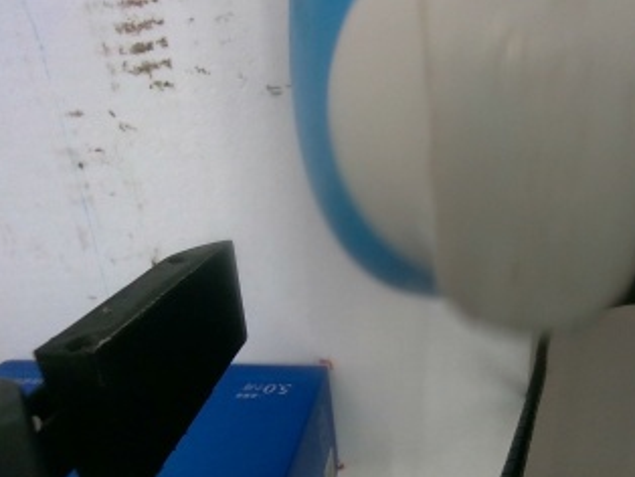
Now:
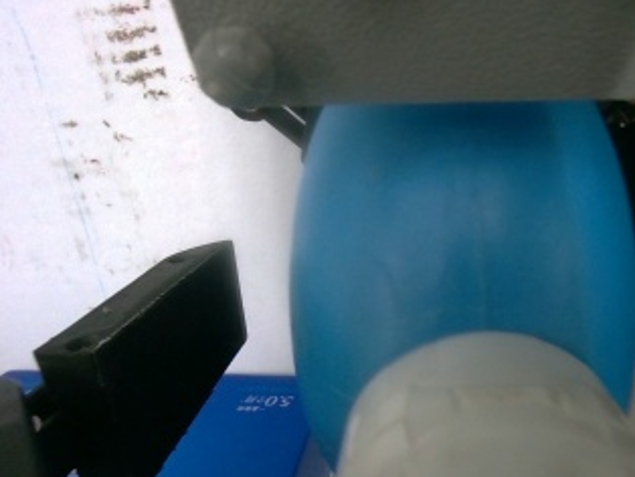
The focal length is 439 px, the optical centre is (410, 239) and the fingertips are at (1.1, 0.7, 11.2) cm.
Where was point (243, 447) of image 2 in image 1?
[242, 432]
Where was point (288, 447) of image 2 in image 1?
[286, 432]
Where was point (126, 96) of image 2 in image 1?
[132, 86]
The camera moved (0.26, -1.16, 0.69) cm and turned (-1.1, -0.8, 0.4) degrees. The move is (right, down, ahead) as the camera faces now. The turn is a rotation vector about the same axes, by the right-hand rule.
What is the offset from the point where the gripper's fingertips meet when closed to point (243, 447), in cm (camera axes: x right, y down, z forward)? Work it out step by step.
Same point in image 1: (242, 432)
Lens distortion: small
With the camera's turn undone = (242, 432) rotated by (1.1, 0.8, -0.4) degrees = (252, 422)
Disparity in y = 422 - 447 = -25 px
Pixels from centre = 422 - 239 = 183 px
Depth = (focal length * move down - pixels from centre * move ahead) / disparity = (439 * (-1.16) - 183 * 0.69) / (-25) = (-509.24 - 126.27) / (-25) = -635.51 / (-25) = 25.4 cm
Right of the camera = (x - centre x) * depth / focal length = (243 - 410) * 25.4 / 439 = -9.7 cm
Down from the camera = (y - centre y) * depth / focal length = (447 - 239) * 25.4 / 439 = 12.0 cm
From the fingertips = (right, down, depth) - fingertips = (-9.7, 12.0, 25.4) - (1.1, 0.7, 11.2) = (-10.8, 11.3, 14.2) cm
Between the fingers? no
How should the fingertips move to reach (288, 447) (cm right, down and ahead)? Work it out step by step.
Same point in image 1: (286, 432)
Lens distortion: small
With the camera's turn undone = (286, 432) rotated by (1.1, 0.8, -0.4) degrees = (295, 422)
Disparity in y = 422 - 447 = -25 px
Pixels from centre = 422 - 239 = 183 px
Depth = (focal length * move down - pixels from centre * move ahead) / disparity = (439 * (-1.16) - 183 * 0.69) / (-25) = (-509.24 - 126.27) / (-25) = -635.51 / (-25) = 25.4 cm
Right of the camera = (x - centre x) * depth / focal length = (288 - 410) * 25.4 / 439 = -7.1 cm
Down from the camera = (y - centre y) * depth / focal length = (447 - 239) * 25.4 / 439 = 12.0 cm
From the fingertips = (right, down, depth) - fingertips = (-7.1, 12.0, 25.4) - (1.1, 0.7, 11.2) = (-8.2, 11.3, 14.2) cm
Between the fingers? no
